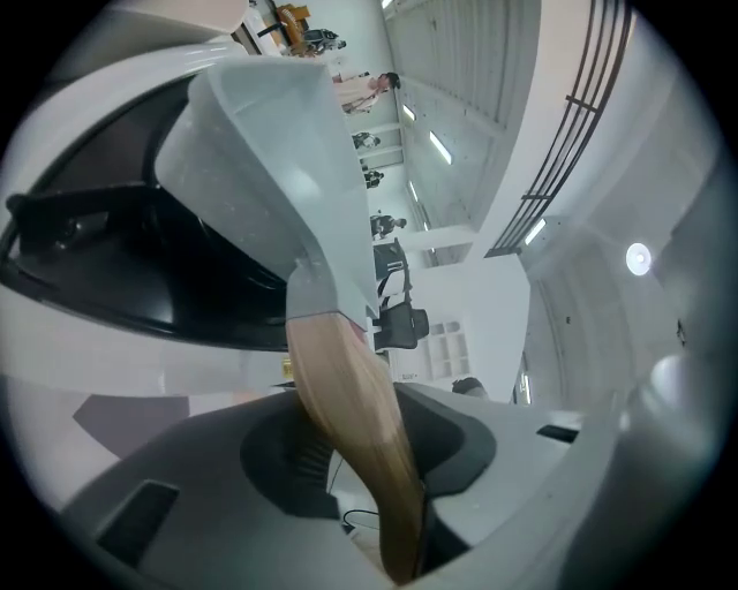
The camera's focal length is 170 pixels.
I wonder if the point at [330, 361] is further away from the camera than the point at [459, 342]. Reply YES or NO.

NO

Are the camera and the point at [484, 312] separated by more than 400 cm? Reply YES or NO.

NO

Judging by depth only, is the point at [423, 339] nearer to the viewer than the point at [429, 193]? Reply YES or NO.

YES

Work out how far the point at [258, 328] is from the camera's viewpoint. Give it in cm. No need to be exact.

9

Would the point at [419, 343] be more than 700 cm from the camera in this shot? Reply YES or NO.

NO

